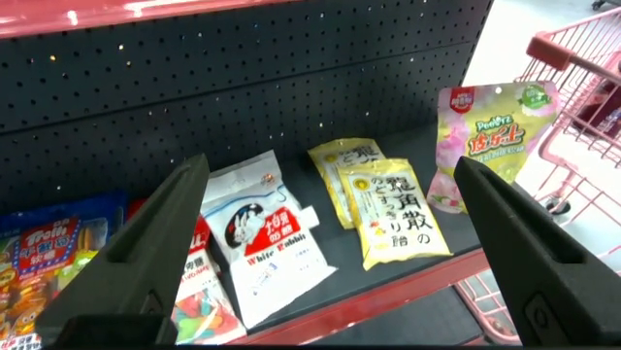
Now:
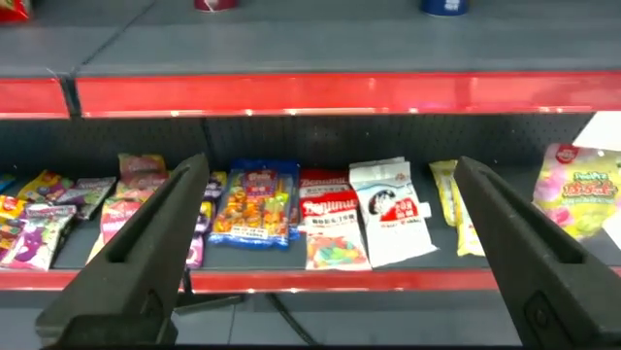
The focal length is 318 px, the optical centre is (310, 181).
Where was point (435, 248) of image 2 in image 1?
[333, 269]
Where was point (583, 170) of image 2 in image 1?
[485, 117]
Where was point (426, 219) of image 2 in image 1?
[313, 230]
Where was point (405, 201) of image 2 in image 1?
[277, 214]
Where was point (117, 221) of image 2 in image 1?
out of view
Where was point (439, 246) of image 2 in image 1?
[337, 265]
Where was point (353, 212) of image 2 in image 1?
[201, 253]
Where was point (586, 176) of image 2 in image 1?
[490, 124]
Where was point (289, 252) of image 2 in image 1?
out of view
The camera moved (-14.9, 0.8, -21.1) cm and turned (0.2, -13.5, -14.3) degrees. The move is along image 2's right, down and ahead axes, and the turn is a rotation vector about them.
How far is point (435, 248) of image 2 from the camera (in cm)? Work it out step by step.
In image 1: (333, 269)
Lens distortion: small
Corrected for the turn = (333, 269) rotated by (-0.2, 13.5, 14.3) degrees = (386, 286)
Disparity in x = 386 − 435 = -49 px
Pixels from centre = 386 − 310 = 76 px
Depth = (focal length × move right − pixels from centre × move ahead) / disparity = (318 × (-14.9) − 76 × (-21.1)) / (-49) = (-4738.2 − (-1603.6)) / (-49) = -3134.6 / (-49) = 64.0 cm
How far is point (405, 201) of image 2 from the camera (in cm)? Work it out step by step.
In image 1: (277, 214)
Lens distortion: small
Corrected for the turn = (277, 214) rotated by (-0.2, 13.5, 14.3) degrees = (344, 215)
Disparity in x = 344 − 405 = -61 px
Pixels from centre = 344 − 310 = 34 px
Depth = (focal length × move right − pixels from centre × move ahead) / disparity = (318 × (-14.9) − 34 × (-21.1)) / (-61) = (-4738.2 − (-717.4)) / (-61) = -4020.8 / (-61) = 65.9 cm
